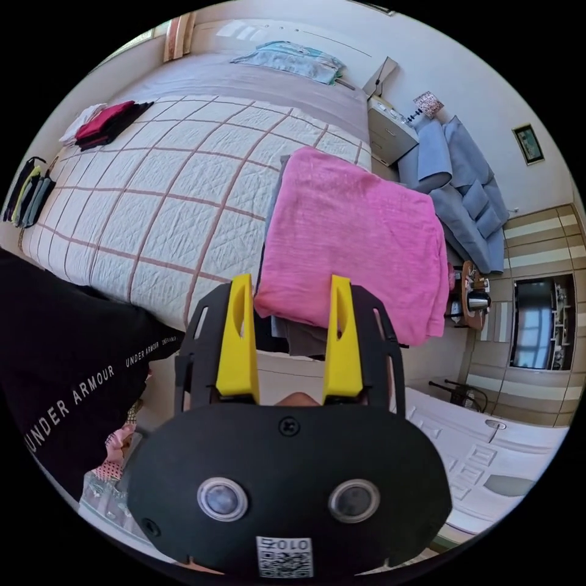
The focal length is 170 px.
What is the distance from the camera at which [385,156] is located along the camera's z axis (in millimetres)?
1387
